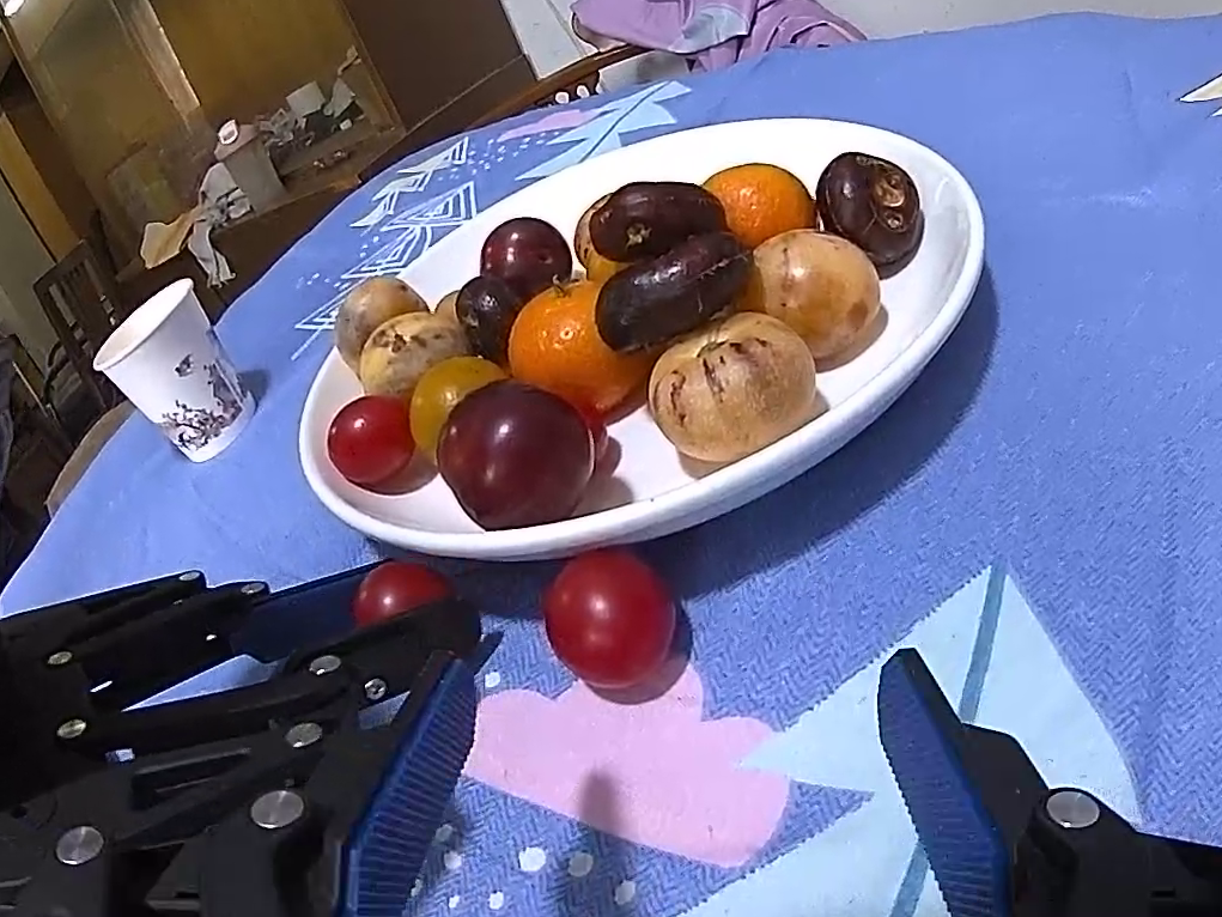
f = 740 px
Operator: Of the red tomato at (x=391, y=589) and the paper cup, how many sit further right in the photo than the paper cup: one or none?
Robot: one
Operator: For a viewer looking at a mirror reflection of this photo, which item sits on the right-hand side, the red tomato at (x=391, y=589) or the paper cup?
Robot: the paper cup
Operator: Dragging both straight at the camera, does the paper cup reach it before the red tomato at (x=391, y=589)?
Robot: no
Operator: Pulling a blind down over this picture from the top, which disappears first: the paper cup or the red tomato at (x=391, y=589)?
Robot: the paper cup
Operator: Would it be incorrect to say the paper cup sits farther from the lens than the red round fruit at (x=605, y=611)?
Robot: no
